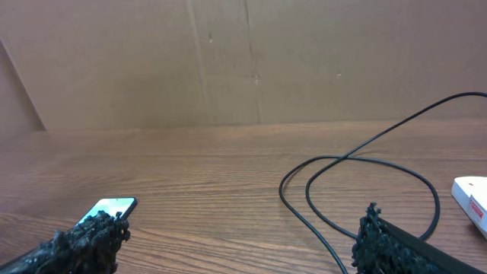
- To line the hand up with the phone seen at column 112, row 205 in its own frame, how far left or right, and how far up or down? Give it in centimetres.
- 22.2 centimetres to the left, 21.1 centimetres down
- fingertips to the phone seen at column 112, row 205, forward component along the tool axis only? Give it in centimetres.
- Approximately 25.8 centimetres
